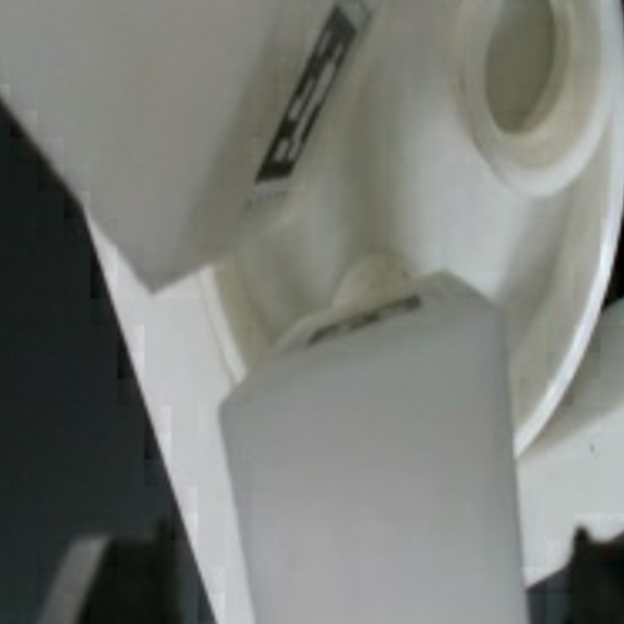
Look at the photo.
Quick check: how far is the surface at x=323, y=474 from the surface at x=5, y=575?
16.1 cm

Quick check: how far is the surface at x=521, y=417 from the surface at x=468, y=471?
7.6 cm

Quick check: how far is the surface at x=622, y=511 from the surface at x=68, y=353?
15.8 cm

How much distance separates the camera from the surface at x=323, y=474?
6.5 cm

